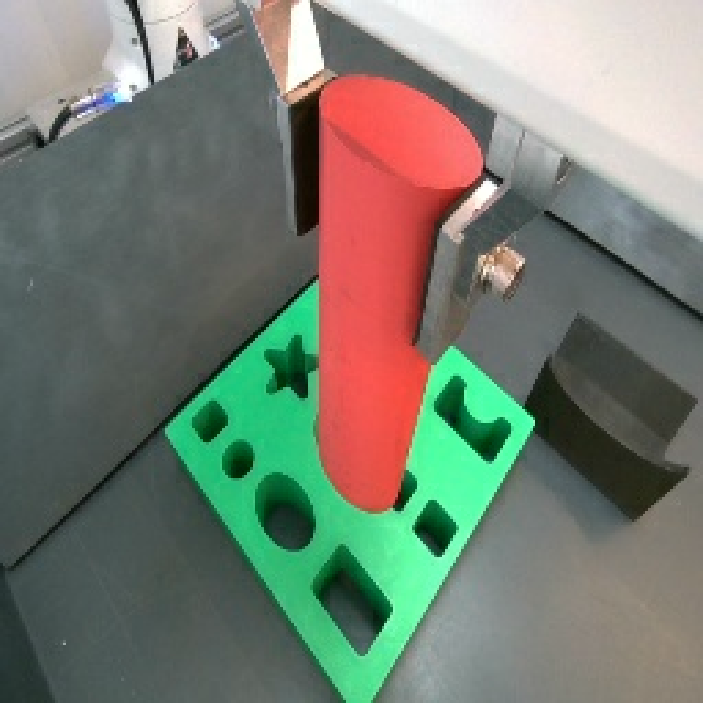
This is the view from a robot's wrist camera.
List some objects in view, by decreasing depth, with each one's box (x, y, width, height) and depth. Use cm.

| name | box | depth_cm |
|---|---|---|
| black curved block | [527, 316, 168, 203] | 42.5 |
| green shape sorting board | [165, 286, 368, 417] | 35.9 |

